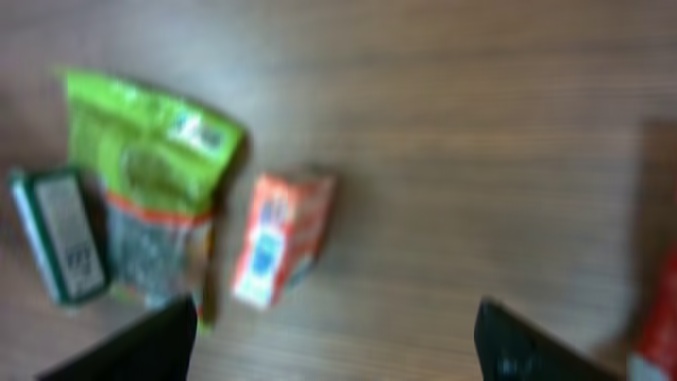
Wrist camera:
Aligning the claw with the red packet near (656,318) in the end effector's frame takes 17 cm right and 7 cm down.
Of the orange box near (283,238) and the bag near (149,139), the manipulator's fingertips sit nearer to the orange box.
